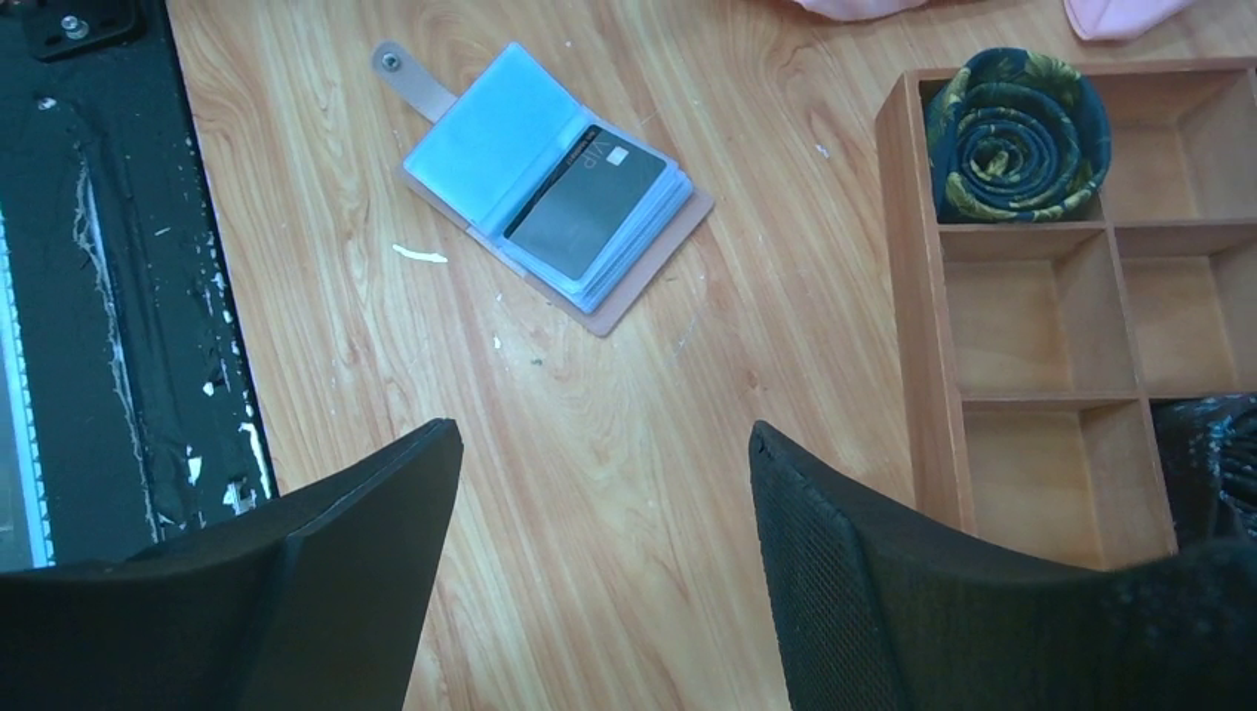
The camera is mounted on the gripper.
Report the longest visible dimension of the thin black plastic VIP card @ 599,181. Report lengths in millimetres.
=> 83mm
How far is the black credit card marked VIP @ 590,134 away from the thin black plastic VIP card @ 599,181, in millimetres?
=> 33mm
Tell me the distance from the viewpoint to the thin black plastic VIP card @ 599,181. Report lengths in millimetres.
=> 354mm
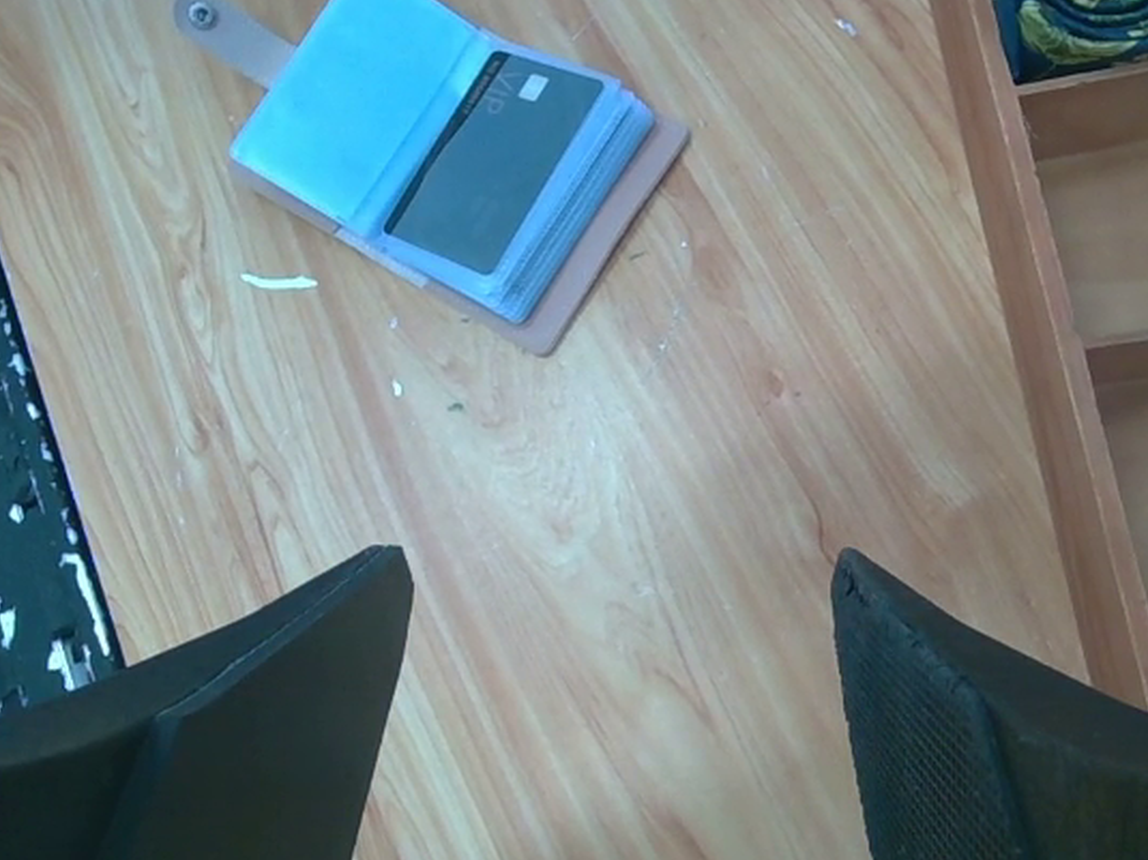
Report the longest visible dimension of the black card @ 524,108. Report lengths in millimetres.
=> 84mm
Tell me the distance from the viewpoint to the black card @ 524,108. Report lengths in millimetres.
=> 344mm
